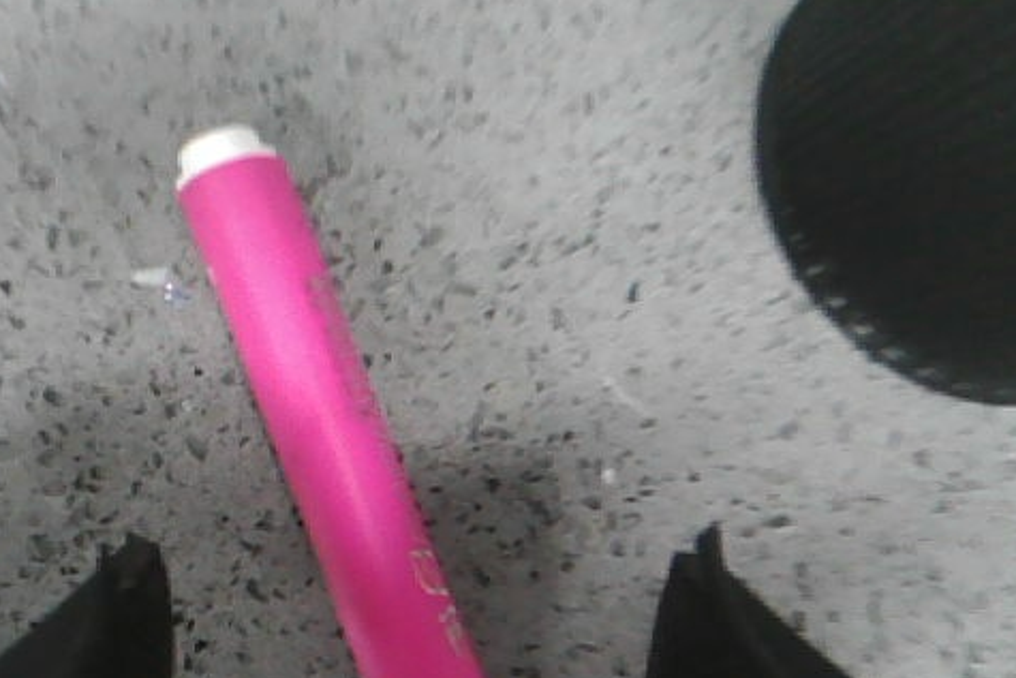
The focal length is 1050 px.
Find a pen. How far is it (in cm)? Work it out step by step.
Position in the image: (349, 497)
Opposite edges: (308, 532), (411, 494)
Size in the image = √((411 - 308)² + (532 - 494)²) = 110 px
Real size ≈ 1.5 cm
Depth = focal length · real size / size in the image = 1050 · 1.5 / 110 = 14.3 cm
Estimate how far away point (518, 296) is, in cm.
16.1
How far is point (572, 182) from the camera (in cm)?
16.5
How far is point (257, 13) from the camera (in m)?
0.160
